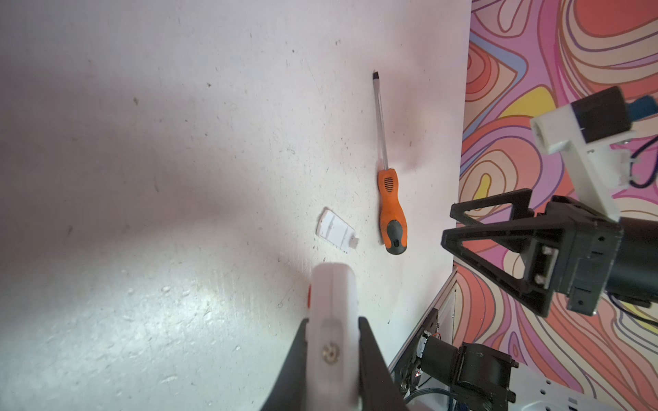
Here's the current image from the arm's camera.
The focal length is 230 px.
### Determine the additional camera distance of the point at <207, 156> over the point at <375, 393>. (Unit: m) No need to be exact.
About 0.07 m.

### ok so the point at <293, 334> and the point at <281, 103>, which one is further away from the camera in this shot
The point at <293, 334>.

### Need the farther of the point at <142, 167> and the point at <498, 12> from the camera.
The point at <498, 12>.

